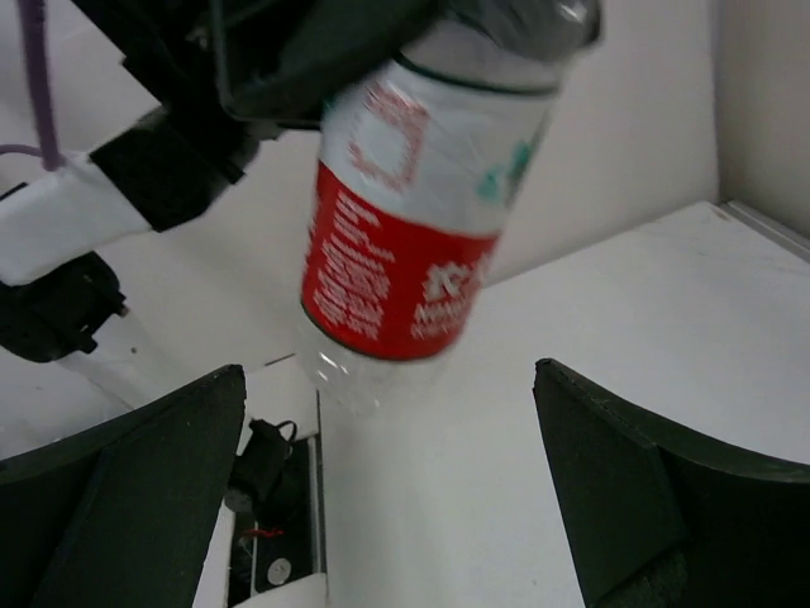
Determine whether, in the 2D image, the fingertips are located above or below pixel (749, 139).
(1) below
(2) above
1
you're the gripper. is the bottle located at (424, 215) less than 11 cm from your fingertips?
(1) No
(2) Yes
2
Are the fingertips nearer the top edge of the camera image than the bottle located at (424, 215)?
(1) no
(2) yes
1
